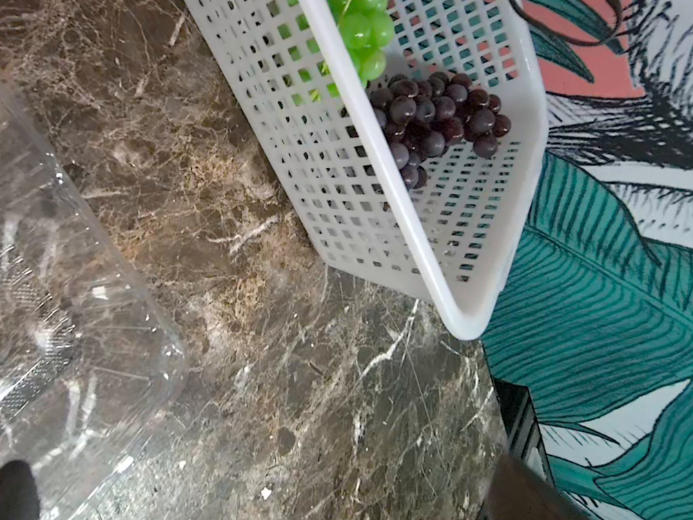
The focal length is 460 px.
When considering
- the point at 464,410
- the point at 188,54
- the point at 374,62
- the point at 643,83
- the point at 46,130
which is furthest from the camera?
the point at 464,410

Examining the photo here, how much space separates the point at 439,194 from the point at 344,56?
8.01 inches

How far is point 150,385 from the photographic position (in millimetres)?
226

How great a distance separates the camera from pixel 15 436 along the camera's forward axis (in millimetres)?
175

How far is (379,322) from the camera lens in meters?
0.398

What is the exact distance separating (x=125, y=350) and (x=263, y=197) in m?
0.126

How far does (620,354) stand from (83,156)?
569 millimetres

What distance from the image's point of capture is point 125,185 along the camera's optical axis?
21.8cm

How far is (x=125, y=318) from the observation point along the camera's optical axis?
0.216 m

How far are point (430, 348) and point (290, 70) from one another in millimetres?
308

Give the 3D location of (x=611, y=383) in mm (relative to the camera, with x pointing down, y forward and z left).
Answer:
(124, 592, -281)

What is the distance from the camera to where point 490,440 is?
0.555 m

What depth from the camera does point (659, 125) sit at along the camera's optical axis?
0.456 m

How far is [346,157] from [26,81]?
0.155m

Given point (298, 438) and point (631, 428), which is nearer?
point (298, 438)

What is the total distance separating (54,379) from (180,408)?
0.070 meters

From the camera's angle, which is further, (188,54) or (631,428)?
(631,428)

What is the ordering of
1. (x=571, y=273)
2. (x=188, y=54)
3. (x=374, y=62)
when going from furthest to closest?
(x=571, y=273) > (x=374, y=62) > (x=188, y=54)

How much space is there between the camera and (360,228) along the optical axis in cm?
27.1

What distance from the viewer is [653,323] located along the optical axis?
21.23 inches

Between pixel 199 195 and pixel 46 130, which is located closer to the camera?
pixel 46 130

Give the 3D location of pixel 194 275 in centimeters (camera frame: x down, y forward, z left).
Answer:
(0.8, 25.0, 8.6)

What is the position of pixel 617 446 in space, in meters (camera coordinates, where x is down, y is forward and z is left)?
(0.197, 0.627, -0.301)
